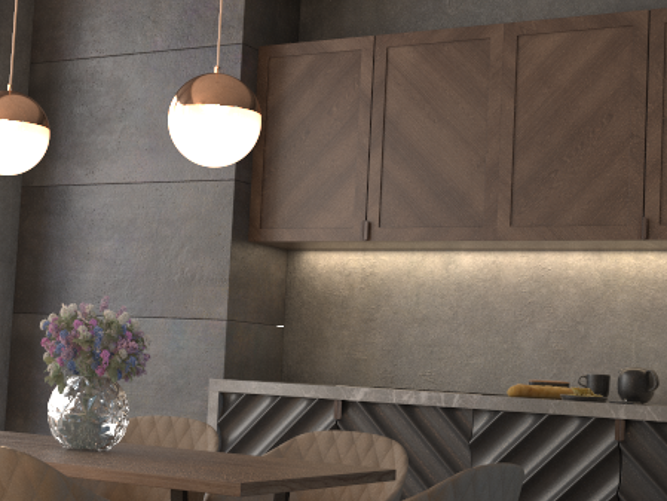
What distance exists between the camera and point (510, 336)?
548 centimetres

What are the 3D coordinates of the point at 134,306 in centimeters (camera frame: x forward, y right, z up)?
(578, -88, -25)

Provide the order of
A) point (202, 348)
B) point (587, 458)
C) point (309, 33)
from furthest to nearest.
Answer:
point (309, 33) > point (202, 348) > point (587, 458)

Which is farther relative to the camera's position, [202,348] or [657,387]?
[202,348]

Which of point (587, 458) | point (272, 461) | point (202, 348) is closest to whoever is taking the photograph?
point (272, 461)

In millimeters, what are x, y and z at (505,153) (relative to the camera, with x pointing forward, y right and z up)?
(5197, 670, 377)

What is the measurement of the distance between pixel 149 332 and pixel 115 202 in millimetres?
623

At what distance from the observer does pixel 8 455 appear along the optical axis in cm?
248

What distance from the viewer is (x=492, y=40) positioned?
5.27 m

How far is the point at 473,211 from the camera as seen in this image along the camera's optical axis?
5.24 metres

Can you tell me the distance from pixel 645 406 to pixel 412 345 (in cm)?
131

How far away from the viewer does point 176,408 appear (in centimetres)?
562

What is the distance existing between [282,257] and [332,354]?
0.50m

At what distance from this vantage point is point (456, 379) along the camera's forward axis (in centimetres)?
557

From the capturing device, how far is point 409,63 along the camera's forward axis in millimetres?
5437

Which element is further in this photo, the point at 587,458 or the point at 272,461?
the point at 587,458

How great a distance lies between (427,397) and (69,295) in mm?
1879

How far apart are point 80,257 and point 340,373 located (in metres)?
1.30

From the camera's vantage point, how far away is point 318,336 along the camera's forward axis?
589 centimetres

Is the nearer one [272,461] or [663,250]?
[272,461]

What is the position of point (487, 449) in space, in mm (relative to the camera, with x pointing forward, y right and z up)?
(4882, 565, -733)

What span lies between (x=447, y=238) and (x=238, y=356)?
106 cm

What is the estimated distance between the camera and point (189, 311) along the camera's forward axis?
18.5 feet
